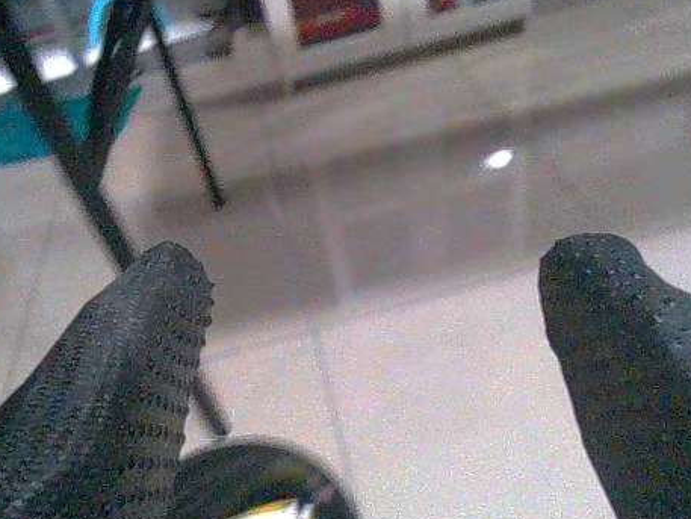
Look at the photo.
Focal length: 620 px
Roughly how much farther back than the spot at pixel (363, 441) is the spot at pixel (564, 220)? -> 237 millimeters
Is the spot at pixel (582, 428) further away from the camera than the spot at pixel (189, 120)? Write 1 for yes and 0 for no. -> 0
How far away from the viewer does the spot at pixel (198, 304) sit? -> 99 millimeters
